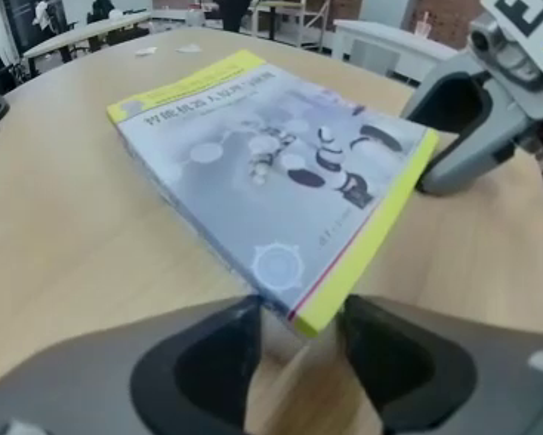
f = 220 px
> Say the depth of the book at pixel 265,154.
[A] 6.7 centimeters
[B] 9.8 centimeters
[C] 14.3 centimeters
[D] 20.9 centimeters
C
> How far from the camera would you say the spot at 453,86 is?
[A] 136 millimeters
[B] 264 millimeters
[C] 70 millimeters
A
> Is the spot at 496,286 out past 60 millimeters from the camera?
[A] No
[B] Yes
B
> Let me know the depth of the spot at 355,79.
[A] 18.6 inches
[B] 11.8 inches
B
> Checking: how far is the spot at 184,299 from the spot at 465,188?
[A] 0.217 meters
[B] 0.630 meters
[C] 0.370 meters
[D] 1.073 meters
A
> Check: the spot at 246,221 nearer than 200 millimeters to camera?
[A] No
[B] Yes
B
